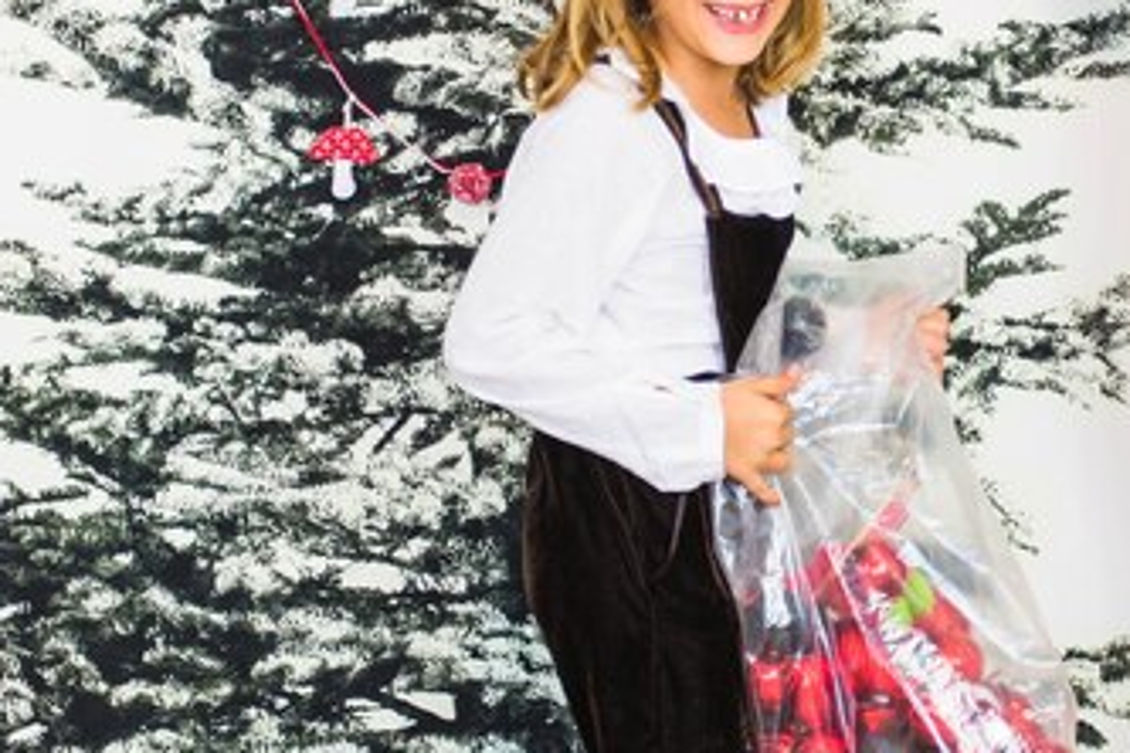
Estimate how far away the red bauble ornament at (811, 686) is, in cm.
206.4
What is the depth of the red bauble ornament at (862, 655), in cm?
206.8
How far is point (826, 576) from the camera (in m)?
2.092
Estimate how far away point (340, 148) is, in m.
2.400
